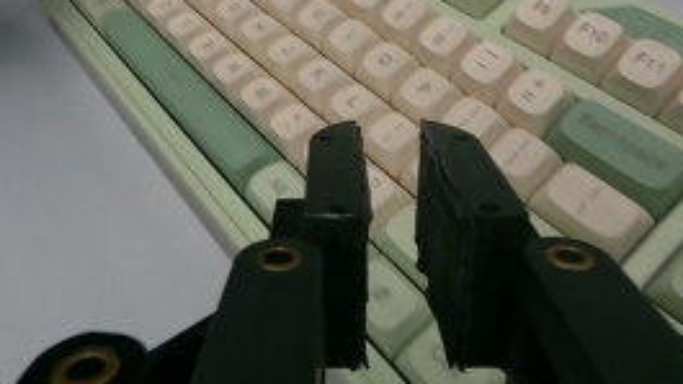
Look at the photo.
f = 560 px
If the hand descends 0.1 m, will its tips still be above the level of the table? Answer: no
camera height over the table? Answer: around 0.169 m
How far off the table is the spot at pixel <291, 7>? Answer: around 0.030 m
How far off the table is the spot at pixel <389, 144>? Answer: around 0.030 m
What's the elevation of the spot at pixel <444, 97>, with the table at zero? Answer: around 0.031 m
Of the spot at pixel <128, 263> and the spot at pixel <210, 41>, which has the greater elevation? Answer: the spot at pixel <210, 41>
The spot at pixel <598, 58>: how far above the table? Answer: around 0.036 m
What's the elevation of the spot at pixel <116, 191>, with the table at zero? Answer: around 0.000 m
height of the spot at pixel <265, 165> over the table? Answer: around 0.027 m
